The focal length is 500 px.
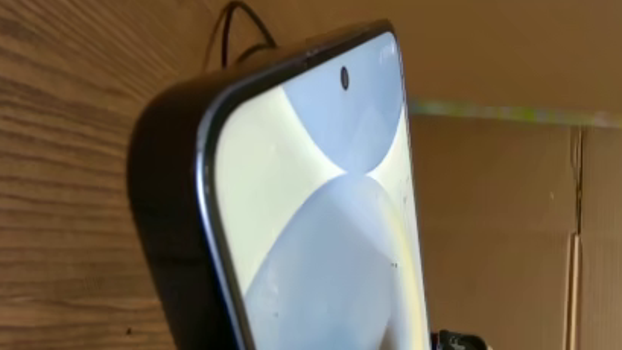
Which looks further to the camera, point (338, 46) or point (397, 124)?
point (397, 124)

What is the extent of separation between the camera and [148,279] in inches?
13.49

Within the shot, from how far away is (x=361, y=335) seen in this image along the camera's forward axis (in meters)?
0.081

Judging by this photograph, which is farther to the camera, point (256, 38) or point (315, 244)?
point (256, 38)

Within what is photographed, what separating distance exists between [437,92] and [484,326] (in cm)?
43.8

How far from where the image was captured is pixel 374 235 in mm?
86

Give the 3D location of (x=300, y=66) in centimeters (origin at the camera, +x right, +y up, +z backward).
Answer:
(-0.1, 1.4, -6.4)

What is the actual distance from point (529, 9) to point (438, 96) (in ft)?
1.058

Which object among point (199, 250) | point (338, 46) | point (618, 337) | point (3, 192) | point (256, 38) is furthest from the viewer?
point (618, 337)

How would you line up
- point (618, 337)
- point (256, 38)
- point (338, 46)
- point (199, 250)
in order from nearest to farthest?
1. point (199, 250)
2. point (338, 46)
3. point (256, 38)
4. point (618, 337)

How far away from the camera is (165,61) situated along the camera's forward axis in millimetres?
345

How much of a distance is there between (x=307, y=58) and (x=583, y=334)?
0.947 meters

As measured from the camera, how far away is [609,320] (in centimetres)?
81.4

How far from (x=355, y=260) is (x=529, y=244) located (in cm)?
89.9

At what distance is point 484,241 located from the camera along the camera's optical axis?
89.7 centimetres

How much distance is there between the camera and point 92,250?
0.949 feet

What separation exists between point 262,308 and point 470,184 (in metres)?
0.926

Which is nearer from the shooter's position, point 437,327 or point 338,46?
point 338,46

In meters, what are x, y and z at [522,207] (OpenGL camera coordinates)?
(0.400, -0.062, -0.891)

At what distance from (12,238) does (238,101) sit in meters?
0.229

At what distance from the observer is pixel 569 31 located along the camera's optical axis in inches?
24.46

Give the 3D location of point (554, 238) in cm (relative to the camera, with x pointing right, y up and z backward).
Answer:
(45.2, -11.7, -86.6)

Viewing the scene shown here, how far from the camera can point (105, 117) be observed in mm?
293
